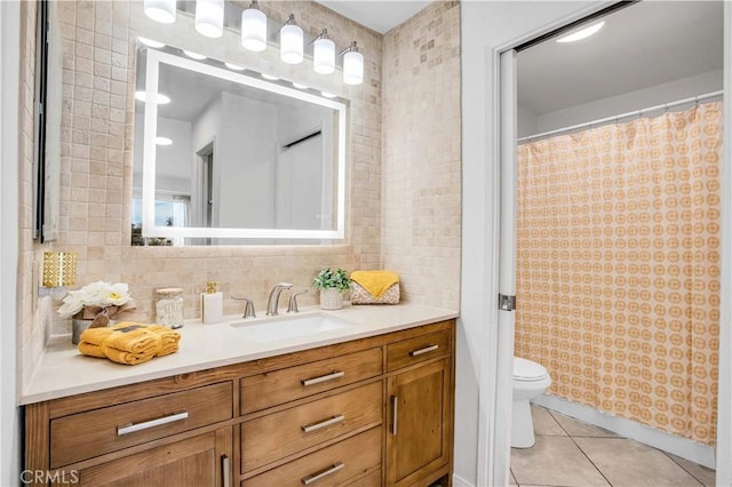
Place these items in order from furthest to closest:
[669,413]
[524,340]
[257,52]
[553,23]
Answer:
[524,340], [669,413], [257,52], [553,23]

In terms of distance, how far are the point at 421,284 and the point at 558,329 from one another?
126 centimetres

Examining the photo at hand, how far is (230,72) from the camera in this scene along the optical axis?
1722 mm

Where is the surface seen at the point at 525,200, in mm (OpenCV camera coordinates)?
(1176, -316, 2742)

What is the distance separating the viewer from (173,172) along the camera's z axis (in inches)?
62.0

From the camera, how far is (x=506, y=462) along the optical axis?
5.55ft

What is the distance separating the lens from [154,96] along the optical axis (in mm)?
1525

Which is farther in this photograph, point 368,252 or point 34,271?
point 368,252

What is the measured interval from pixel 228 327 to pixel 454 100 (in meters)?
1.49

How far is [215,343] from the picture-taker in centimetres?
125

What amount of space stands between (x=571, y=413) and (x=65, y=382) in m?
2.82

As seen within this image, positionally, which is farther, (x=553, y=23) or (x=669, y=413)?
(x=669, y=413)

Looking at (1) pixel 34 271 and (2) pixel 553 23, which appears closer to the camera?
(1) pixel 34 271

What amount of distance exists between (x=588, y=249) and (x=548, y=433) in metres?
1.20

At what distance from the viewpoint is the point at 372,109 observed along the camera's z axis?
222 cm

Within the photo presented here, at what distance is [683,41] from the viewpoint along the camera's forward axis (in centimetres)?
222

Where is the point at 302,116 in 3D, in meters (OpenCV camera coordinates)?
(-0.34, -0.68, 1.98)

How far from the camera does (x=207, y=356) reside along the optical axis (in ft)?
3.62

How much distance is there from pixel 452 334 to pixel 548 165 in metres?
1.58

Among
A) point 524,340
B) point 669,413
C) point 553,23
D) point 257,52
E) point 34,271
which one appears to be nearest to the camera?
point 34,271

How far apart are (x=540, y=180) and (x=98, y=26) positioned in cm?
263

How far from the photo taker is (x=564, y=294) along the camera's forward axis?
2557 mm

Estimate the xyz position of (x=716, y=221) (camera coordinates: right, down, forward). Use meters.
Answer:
(1.82, -0.12, 1.93)
